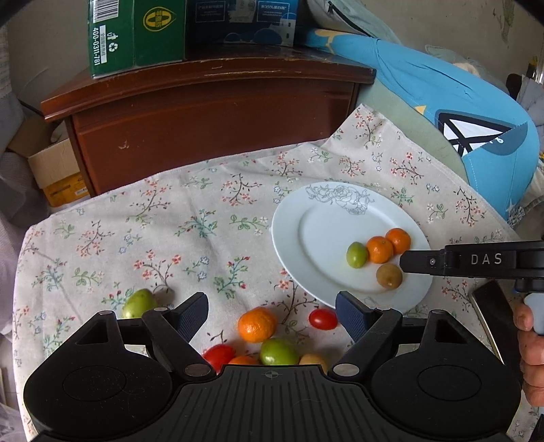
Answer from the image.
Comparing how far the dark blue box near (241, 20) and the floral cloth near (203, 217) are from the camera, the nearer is the floral cloth.
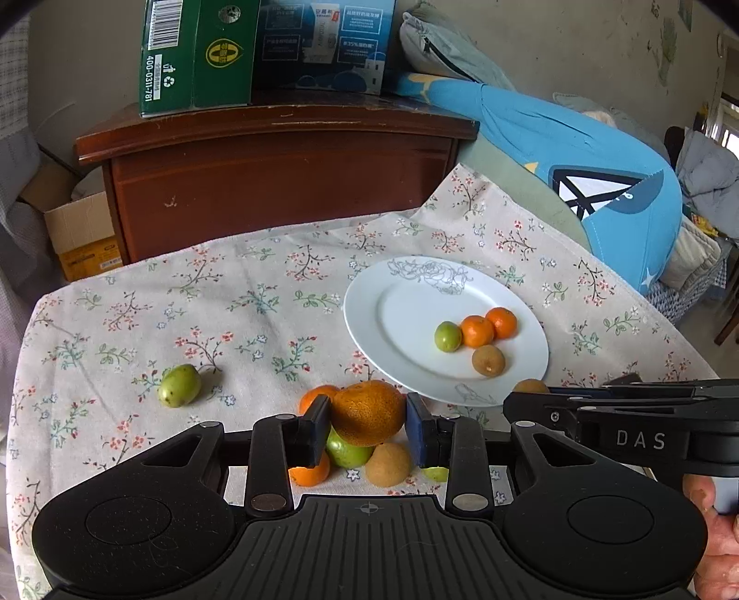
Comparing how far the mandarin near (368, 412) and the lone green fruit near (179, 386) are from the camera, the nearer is the mandarin.
